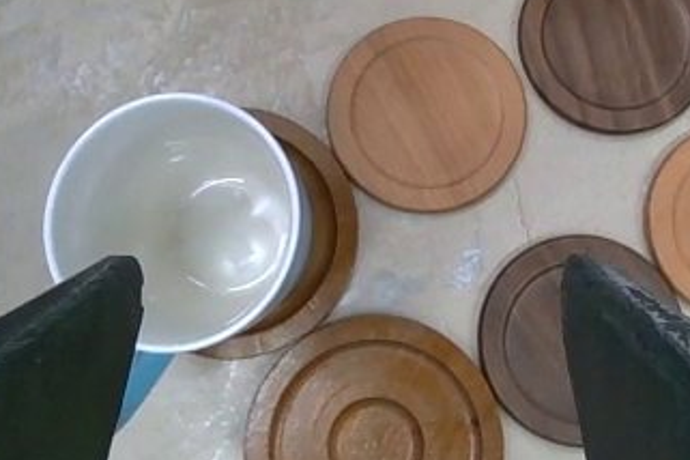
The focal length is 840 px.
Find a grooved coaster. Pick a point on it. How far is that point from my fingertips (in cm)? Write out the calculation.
Where the fingertips would meet: at (349, 275), depth ≈ 14.8 cm
Grooved coaster: at (372, 428), depth ≈ 35.6 cm
Forward = object depth - fingertip depth = 35.6 - 14.8 = 20.8 cm
Right of the fingertips ≈ -0.1 cm
Down from the fingertips ≈ 10.1 cm
Total distance = √(forward² + right² + down²) = √(20.8² + (-0.1)² + 10.1²) = 23.1 cm
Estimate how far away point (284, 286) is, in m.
0.281
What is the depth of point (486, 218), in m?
0.377
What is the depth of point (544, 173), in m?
0.380
